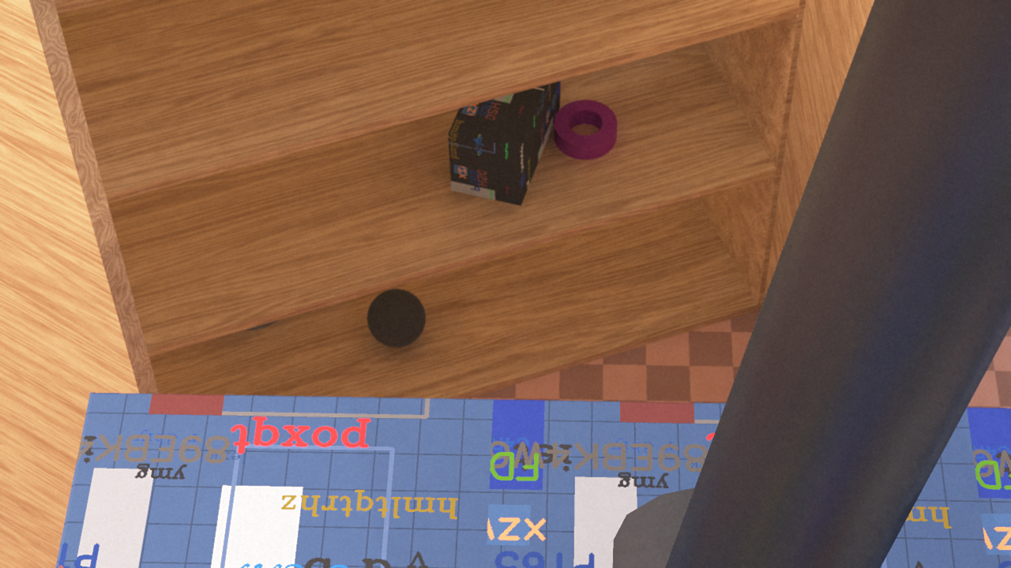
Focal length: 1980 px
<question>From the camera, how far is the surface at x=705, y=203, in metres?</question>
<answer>~2.06 m.</answer>
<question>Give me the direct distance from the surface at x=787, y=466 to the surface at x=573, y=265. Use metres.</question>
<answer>~1.48 m.</answer>
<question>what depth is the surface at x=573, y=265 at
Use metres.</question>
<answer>~2.03 m.</answer>
